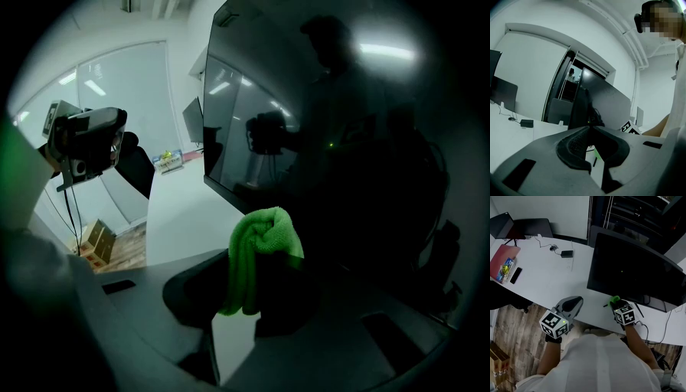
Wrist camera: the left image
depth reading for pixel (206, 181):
0.223 m
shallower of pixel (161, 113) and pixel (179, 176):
pixel (179, 176)
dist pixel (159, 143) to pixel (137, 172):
0.855 m
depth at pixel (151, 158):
1.209 m
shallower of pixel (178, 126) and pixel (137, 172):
pixel (137, 172)
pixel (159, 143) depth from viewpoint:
1.204 m
